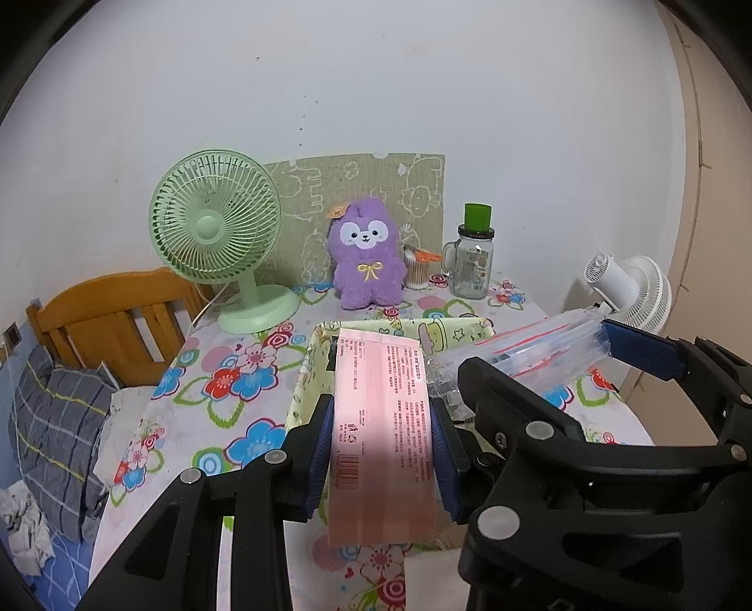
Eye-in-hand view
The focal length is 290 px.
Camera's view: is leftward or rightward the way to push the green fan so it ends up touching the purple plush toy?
rightward
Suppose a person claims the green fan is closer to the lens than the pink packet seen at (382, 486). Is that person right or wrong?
wrong
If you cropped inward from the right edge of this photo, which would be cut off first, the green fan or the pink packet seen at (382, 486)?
the pink packet
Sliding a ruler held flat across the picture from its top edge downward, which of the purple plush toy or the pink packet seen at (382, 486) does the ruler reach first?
the purple plush toy
